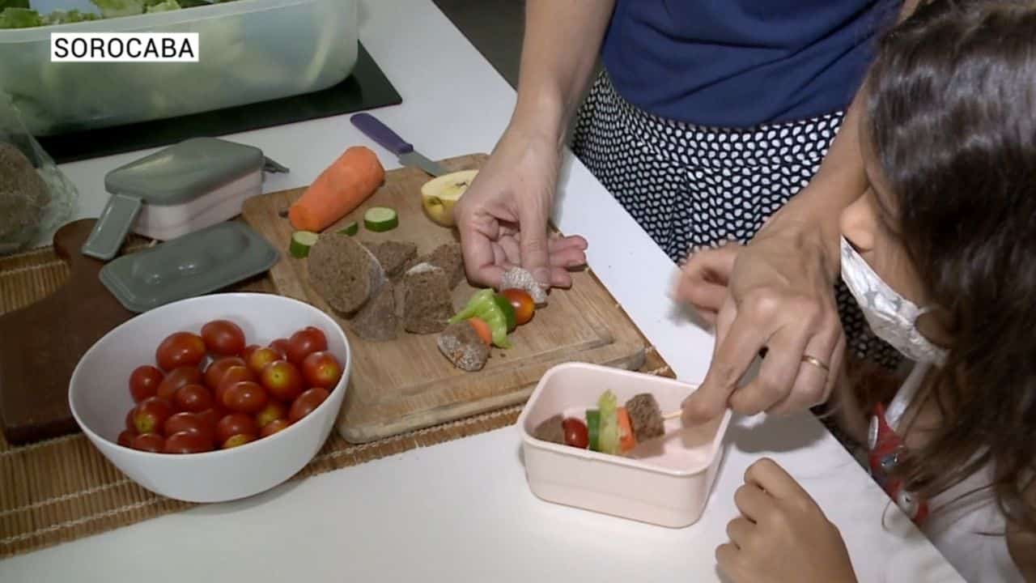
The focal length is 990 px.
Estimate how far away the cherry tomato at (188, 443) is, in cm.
86.0
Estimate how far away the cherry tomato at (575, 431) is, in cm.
91.2
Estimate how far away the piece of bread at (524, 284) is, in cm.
110.8
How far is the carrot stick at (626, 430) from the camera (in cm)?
90.9
